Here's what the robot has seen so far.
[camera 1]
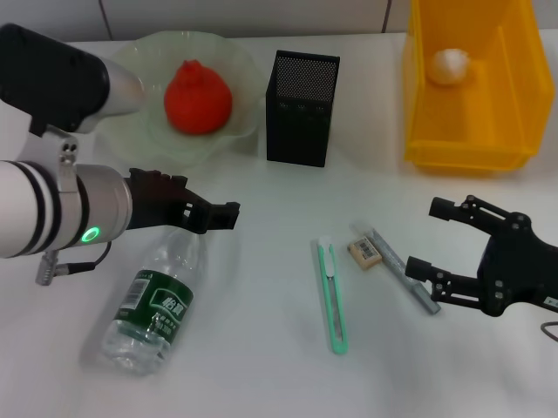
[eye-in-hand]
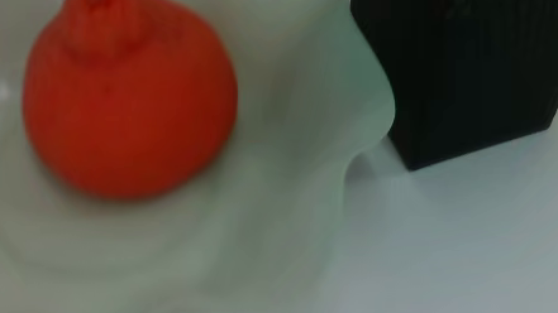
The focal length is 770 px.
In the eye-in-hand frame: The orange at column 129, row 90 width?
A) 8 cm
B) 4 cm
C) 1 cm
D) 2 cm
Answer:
A
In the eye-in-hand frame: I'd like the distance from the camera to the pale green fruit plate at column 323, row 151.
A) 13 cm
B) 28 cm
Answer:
B
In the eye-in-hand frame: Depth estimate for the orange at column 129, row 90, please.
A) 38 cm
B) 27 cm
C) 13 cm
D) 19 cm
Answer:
B
